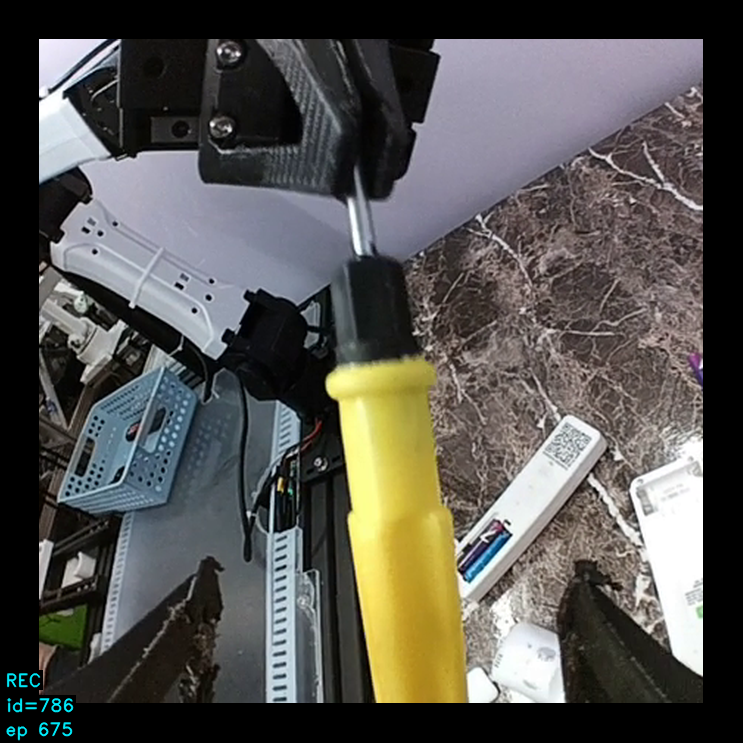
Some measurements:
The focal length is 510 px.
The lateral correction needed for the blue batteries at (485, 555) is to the right.
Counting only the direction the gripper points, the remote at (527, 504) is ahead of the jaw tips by 18.7 cm.
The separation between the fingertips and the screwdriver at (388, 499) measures 3.1 cm.
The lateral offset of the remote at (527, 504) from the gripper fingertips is 9.5 cm to the right.
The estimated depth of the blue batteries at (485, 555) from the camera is 32.3 cm.
